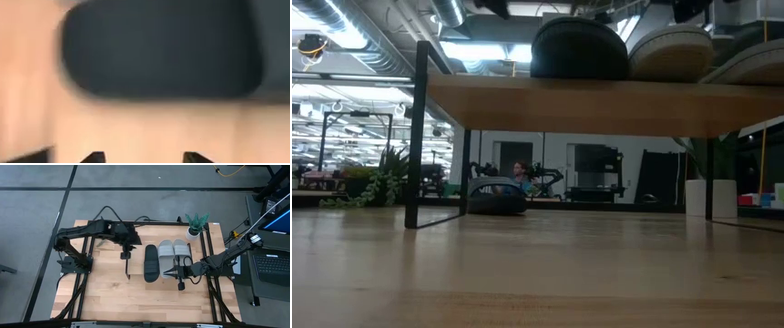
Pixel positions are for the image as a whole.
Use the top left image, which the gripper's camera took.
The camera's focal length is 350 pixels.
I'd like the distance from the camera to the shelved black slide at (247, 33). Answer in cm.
About 24.0 cm from the camera.
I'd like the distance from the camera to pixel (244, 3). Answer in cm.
About 24.6 cm from the camera.
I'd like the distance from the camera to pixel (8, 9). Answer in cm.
About 45.5 cm from the camera.
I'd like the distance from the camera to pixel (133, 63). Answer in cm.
About 23.9 cm from the camera.
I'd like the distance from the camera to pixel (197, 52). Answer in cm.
About 24.0 cm from the camera.
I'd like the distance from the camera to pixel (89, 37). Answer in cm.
About 24.5 cm from the camera.
